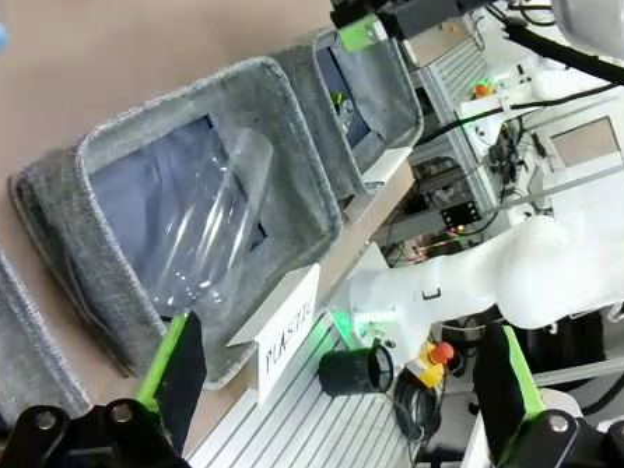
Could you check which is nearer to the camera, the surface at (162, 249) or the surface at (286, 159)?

surface at (162, 249)

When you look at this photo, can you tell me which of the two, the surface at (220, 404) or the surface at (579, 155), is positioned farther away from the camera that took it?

surface at (579, 155)

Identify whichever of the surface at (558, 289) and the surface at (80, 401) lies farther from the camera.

surface at (558, 289)

